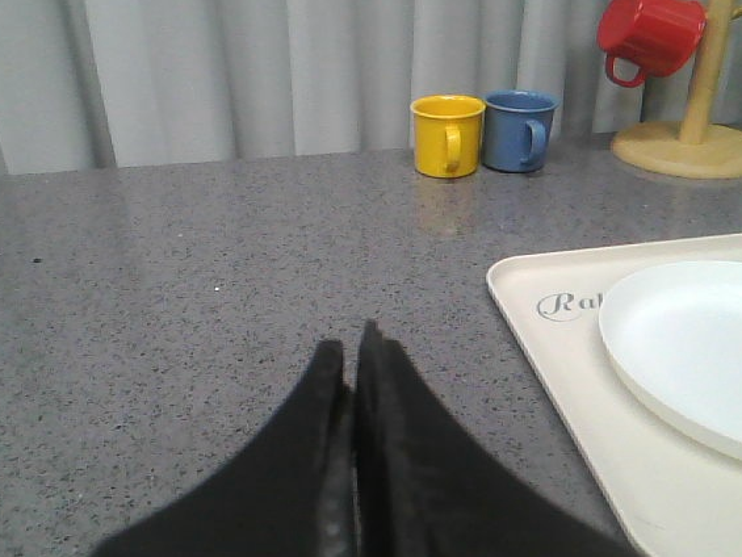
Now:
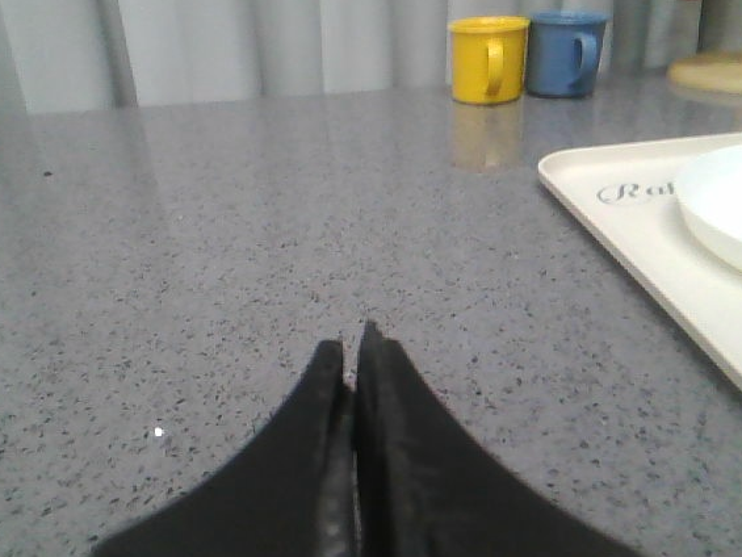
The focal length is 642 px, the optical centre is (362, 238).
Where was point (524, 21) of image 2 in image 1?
[480, 105]
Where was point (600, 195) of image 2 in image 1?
[539, 306]
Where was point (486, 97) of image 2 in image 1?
[446, 173]
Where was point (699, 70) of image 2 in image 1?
[640, 146]
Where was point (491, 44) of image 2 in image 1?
[450, 128]
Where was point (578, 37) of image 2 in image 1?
[528, 124]
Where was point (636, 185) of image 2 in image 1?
[571, 296]
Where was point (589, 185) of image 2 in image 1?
[529, 295]
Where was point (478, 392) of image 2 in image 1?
hidden
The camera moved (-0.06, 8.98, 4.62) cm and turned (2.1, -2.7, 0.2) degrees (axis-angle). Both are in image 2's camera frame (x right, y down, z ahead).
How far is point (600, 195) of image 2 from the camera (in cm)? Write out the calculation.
In image 1: (539, 306)
Lens distortion: small
With the camera's turn undone = (539, 306) rotated by (-2.1, 2.7, -0.2) degrees = (573, 330)
Shift in y = 330 − 195 = 135 px
Pixels from centre = 330 − 238 = 92 px
Depth = (focal length × move down − pixels from centre × move ahead) ÷ shift = (642 × 8.98 − 92 × 4.62) ÷ 135 = (5765.16 − 425.04) ÷ 135 = 5340.12 ÷ 135 = 39.6 cm
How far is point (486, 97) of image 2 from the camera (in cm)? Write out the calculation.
In image 1: (446, 173)
Lens distortion: small
With the camera's turn undone = (446, 173) rotated by (-2.1, 2.7, -0.2) degrees = (476, 196)
Shift in y = 196 − 97 = 99 px
Pixels from centre = 196 − 238 = -42 px
Depth = (focal length × move down − pixels from centre × move ahead) ÷ shift = (642 × 8.98 − (-42) × 4.62) ÷ 99 = (5765.16 − (-194.04)) ÷ 99 = 5959.2 ÷ 99 = 60.2 cm
